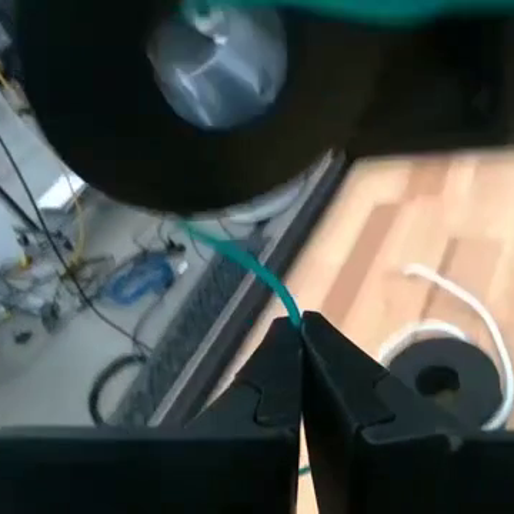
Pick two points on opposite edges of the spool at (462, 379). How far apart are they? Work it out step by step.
Real size: about 6.2 cm
Edges: (408, 346), (500, 403)
Apparent size = sqrt((500 - 408)^2 + (403 - 346)^2) = 108 px
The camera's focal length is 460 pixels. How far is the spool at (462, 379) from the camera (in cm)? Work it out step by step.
Distance from the camera = focal length * real size / apparent size = 460 * 6.2 / 108 = 26.4 cm
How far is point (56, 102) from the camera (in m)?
0.076
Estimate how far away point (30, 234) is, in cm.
282.1
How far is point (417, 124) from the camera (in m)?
0.122
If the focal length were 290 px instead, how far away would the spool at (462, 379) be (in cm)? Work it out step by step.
Distance from the camera = focal length * real size / apparent size = 290 * 6.2 / 108 = 16.6 cm
